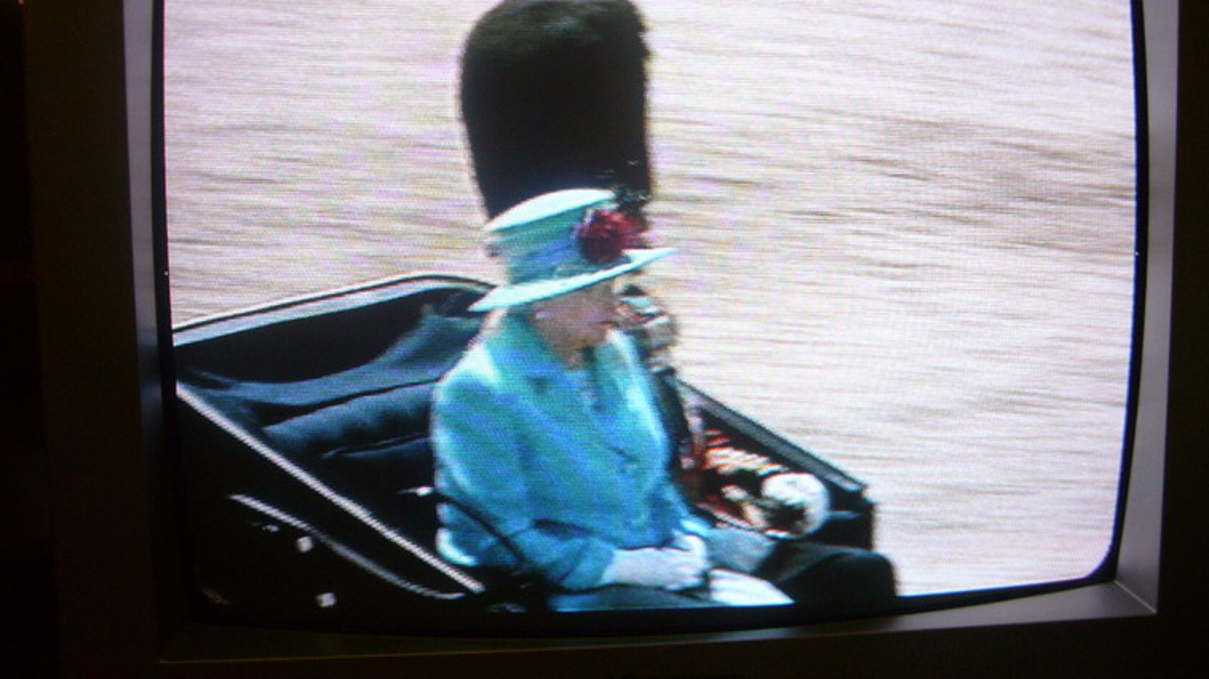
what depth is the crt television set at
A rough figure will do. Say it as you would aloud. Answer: Sixteen inches
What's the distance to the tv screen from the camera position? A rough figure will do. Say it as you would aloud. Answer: Sixteen inches
